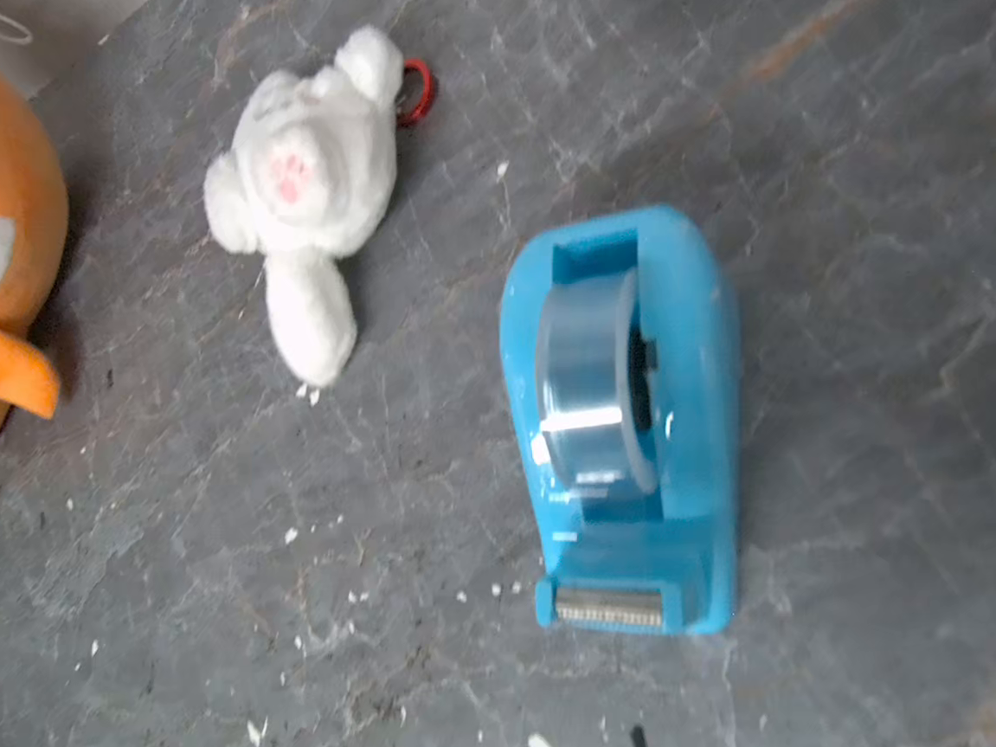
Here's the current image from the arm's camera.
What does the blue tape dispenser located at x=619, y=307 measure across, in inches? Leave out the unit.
2.1

